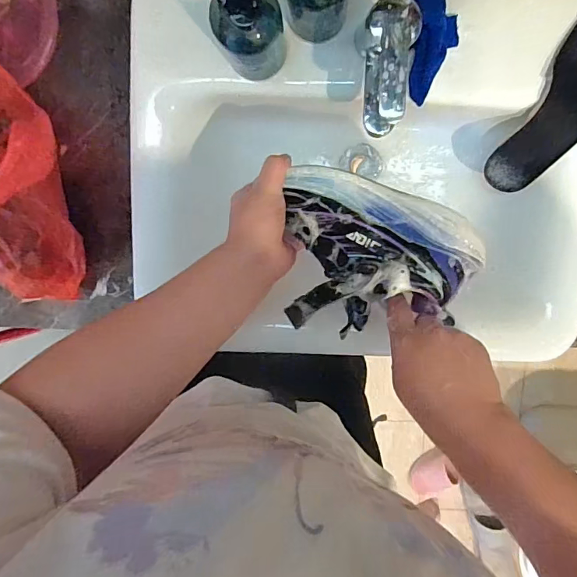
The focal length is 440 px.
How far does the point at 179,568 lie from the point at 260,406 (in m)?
0.295

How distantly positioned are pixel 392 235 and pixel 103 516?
309 mm

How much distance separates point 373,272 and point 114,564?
29.2cm

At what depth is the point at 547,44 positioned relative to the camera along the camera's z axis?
1.433 feet

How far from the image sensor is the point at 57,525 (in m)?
0.191

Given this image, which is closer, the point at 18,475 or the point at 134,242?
the point at 18,475

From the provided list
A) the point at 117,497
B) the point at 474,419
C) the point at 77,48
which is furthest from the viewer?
the point at 77,48

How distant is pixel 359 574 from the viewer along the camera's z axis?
0.217 meters

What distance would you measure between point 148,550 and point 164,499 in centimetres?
2.5

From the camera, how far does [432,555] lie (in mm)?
238

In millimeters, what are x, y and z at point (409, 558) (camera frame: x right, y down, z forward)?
(62, 133, 228)

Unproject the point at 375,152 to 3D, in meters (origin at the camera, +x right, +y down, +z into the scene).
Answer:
(0.126, -0.197, 0.604)

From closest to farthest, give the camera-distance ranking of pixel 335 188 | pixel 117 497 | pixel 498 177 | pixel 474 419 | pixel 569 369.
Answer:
pixel 117 497 → pixel 474 419 → pixel 335 188 → pixel 498 177 → pixel 569 369

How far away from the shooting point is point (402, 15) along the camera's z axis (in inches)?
13.63

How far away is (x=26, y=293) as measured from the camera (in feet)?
1.829

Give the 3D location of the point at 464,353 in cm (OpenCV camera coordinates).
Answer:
(14.5, 5.1, 35.5)

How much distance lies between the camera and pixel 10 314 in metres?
0.661

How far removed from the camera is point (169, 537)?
19.8 cm

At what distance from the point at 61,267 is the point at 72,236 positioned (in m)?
0.047

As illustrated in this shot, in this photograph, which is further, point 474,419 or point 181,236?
point 181,236

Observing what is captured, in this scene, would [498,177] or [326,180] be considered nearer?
[326,180]

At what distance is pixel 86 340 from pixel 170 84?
0.308 m

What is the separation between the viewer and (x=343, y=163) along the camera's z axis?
1.977 feet
